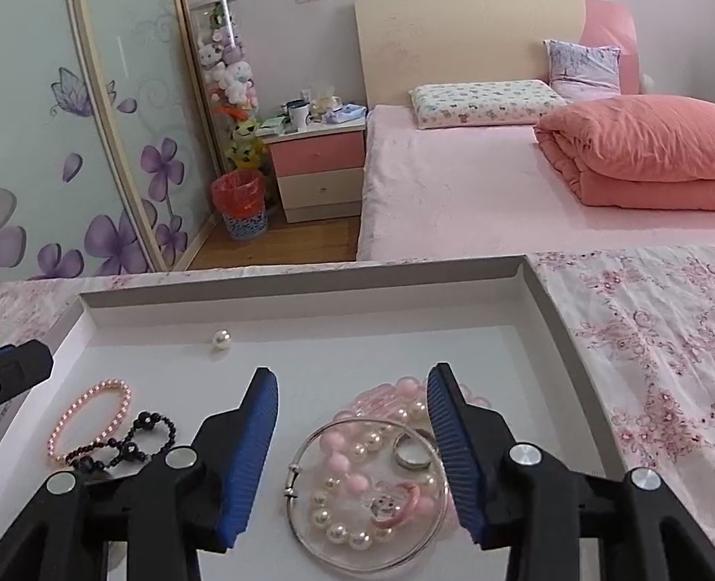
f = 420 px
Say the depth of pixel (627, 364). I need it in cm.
20.1 cm
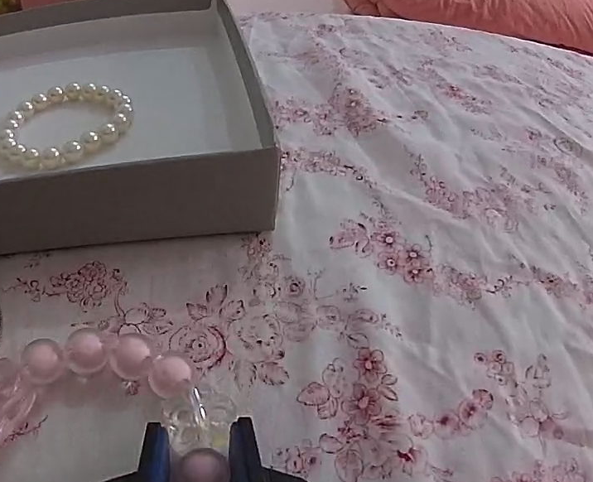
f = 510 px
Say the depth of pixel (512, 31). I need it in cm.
103.9 cm
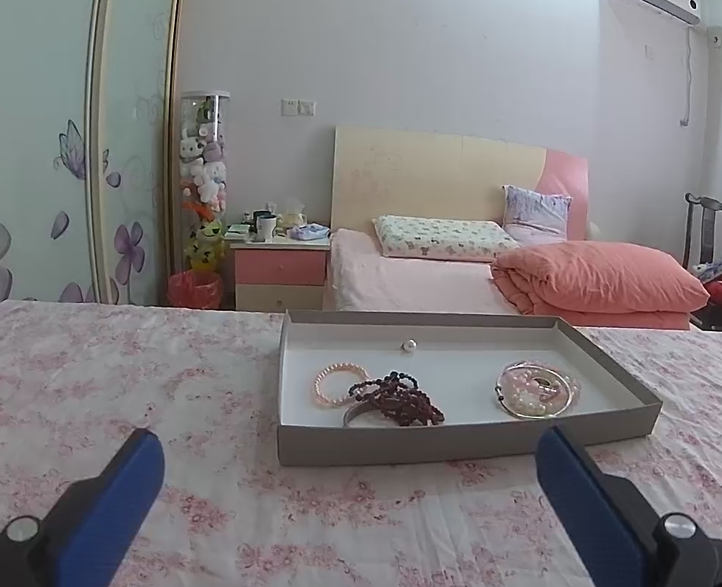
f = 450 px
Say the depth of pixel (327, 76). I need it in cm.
218.1 cm
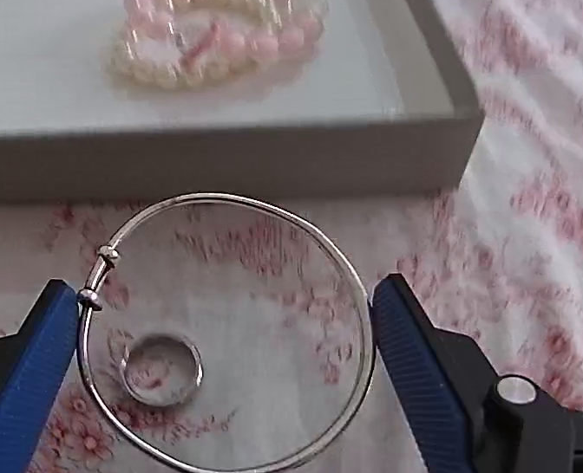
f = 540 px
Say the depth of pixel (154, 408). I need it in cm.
12.9 cm
